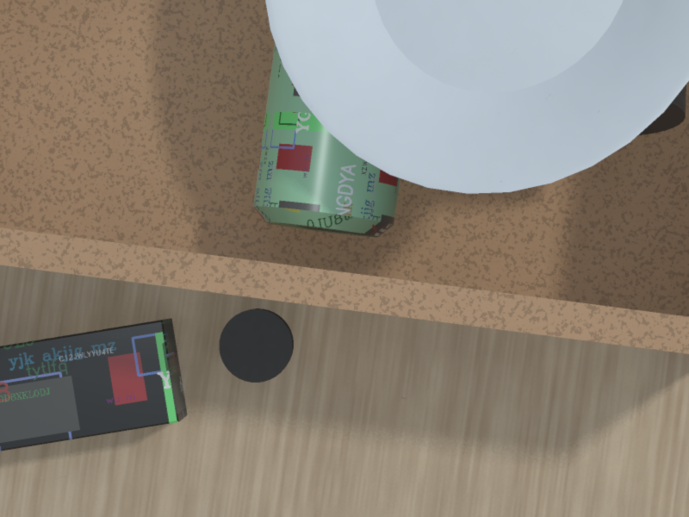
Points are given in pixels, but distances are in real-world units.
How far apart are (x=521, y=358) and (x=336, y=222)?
12.0 centimetres

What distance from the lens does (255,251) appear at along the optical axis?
0.660m

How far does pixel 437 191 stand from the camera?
661mm

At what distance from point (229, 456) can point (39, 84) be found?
0.625 feet

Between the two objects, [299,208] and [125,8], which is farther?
[125,8]

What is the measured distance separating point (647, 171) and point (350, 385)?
0.547 ft

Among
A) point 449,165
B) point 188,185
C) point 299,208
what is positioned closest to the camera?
point 449,165

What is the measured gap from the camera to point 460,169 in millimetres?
555

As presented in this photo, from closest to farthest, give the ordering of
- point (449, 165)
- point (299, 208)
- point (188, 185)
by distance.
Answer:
point (449, 165), point (299, 208), point (188, 185)

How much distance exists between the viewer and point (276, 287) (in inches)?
21.37

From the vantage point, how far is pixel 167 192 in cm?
66.1

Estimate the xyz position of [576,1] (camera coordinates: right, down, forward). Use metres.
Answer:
(0.088, -0.098, 0.553)

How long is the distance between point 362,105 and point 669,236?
0.173 meters

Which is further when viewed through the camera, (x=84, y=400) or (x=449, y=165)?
(x=84, y=400)

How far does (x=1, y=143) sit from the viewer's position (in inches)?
26.02

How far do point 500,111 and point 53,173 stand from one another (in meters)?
0.218

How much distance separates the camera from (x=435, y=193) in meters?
0.661

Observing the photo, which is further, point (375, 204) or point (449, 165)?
point (375, 204)

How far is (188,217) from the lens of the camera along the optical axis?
0.660 metres

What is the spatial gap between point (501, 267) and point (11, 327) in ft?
0.738

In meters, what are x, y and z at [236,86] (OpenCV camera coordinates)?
(-0.049, -0.078, 0.661)

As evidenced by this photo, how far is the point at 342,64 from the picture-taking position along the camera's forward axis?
580 mm

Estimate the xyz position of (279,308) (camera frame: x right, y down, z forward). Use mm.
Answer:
(-30, 23, 663)
